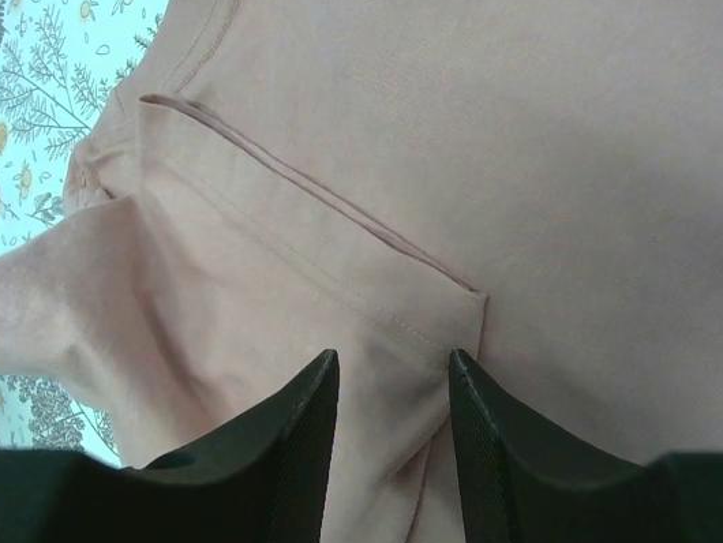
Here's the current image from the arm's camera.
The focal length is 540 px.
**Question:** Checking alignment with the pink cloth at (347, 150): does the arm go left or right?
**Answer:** Left, as far as I can tell.

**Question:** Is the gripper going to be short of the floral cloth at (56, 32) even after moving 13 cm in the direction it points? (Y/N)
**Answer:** Y

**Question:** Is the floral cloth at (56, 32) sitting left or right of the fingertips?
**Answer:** I'd say left.

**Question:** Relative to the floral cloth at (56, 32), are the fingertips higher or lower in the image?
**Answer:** In the image, the fingertips appear lower than the floral cloth at (56, 32).

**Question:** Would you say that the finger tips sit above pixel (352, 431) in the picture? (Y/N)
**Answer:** Y.

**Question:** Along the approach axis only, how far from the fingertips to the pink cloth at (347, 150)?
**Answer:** The pink cloth at (347, 150) is 2.7 in ahead.

